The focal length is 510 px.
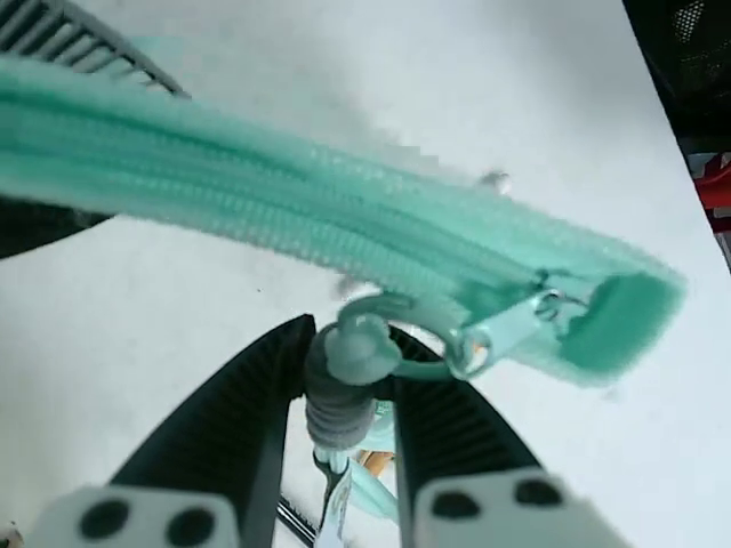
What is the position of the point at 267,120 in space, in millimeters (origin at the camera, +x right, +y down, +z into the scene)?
(-60, -84, 282)

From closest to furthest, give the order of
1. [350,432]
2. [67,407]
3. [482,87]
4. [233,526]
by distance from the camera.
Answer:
1. [233,526]
2. [350,432]
3. [67,407]
4. [482,87]

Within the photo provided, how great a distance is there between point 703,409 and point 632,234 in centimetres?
19.5

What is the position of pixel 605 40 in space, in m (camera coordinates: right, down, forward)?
(0.171, -0.175, 0.387)

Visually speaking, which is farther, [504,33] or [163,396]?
[504,33]

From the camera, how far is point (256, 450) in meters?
0.088

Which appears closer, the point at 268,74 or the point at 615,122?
the point at 268,74

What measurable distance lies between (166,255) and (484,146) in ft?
0.677

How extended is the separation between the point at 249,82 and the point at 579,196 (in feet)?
0.776

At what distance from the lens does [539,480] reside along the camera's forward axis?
0.275 feet

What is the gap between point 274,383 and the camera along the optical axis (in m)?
0.107

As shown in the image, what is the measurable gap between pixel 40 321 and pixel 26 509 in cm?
8.5

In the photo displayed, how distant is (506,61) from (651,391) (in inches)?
11.67

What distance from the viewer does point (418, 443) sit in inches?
3.77

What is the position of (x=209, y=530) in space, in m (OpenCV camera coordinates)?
(-0.023, 0.035, 0.071)

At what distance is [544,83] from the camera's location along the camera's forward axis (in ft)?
1.180

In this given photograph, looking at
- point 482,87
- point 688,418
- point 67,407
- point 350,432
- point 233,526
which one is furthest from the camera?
point 688,418

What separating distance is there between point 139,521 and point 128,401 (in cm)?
20.0

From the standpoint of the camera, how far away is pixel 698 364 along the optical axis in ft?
1.507

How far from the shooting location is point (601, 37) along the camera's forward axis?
384mm

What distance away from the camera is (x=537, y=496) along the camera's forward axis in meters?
0.081

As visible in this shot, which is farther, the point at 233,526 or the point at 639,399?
the point at 639,399

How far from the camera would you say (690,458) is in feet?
1.481
